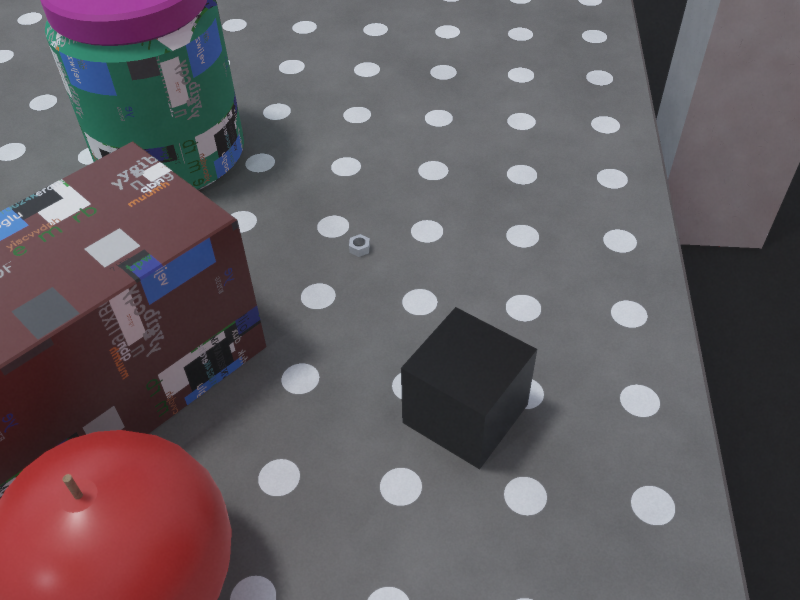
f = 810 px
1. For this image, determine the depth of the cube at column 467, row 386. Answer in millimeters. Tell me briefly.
About 298 millimetres.
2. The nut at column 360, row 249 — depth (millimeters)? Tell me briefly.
About 392 millimetres.
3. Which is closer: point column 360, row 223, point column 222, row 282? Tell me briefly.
Point column 222, row 282 is closest.
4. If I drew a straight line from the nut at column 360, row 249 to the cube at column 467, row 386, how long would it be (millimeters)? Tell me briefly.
Just about 118 millimetres.
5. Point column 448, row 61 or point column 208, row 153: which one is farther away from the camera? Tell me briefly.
Point column 448, row 61 is further.
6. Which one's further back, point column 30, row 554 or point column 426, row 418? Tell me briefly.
Point column 426, row 418, by depth.
